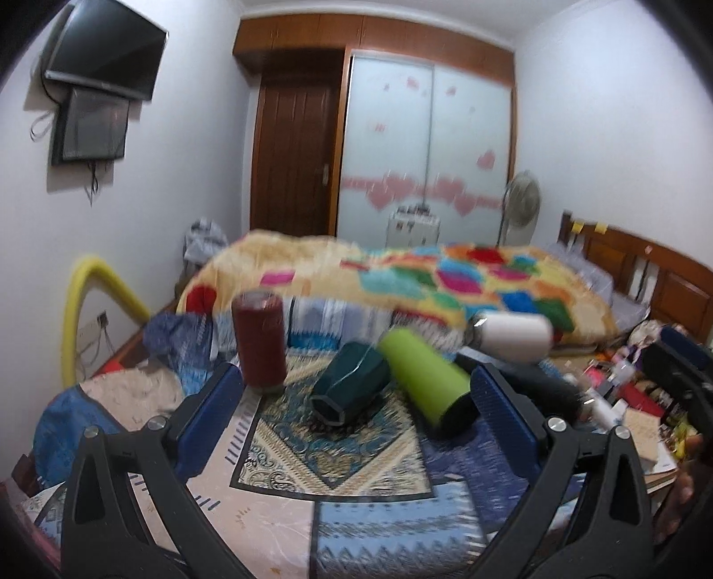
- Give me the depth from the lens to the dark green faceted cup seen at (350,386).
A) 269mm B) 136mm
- A
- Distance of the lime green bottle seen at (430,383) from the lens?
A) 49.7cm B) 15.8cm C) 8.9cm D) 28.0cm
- D
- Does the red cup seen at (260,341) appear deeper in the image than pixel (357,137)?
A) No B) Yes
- A
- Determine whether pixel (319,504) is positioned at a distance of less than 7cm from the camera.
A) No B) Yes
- A
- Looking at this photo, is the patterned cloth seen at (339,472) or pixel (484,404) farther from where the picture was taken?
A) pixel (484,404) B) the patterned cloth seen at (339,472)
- B
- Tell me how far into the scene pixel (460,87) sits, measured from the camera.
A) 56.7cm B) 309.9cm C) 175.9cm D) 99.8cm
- C
